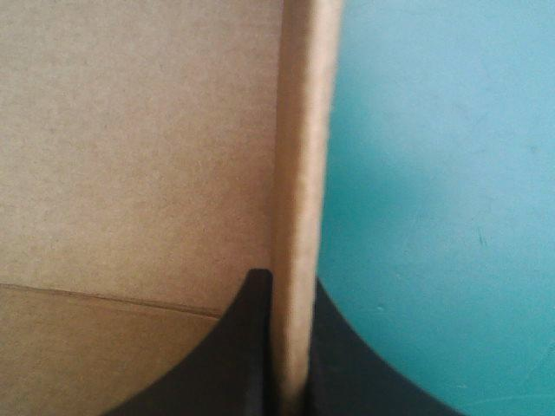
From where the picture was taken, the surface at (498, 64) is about 15 cm away.
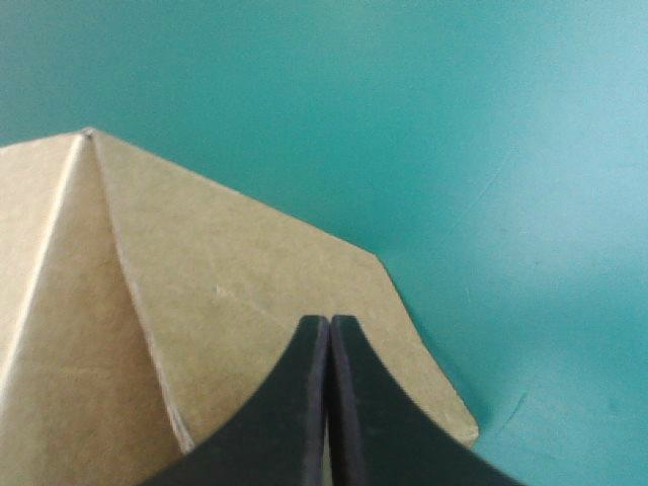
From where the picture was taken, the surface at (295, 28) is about 33 cm away.
